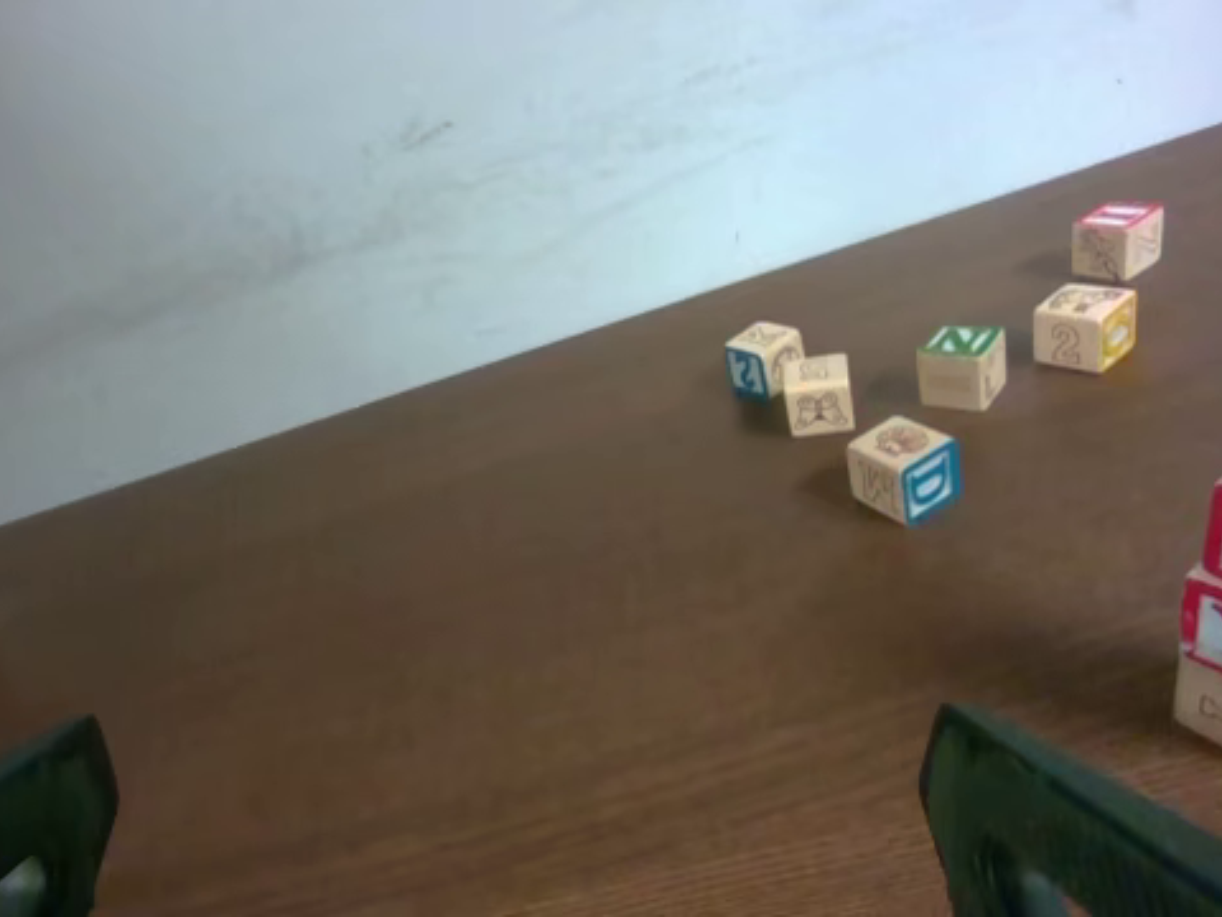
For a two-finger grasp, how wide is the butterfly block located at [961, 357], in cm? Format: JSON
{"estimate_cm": 3.9}
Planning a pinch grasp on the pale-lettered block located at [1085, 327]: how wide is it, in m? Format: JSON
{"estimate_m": 0.045}
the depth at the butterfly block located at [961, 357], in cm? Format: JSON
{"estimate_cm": 38.1}
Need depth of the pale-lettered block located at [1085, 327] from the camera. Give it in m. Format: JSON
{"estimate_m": 0.375}
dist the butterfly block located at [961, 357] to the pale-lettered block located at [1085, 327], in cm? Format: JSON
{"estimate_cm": 5.7}
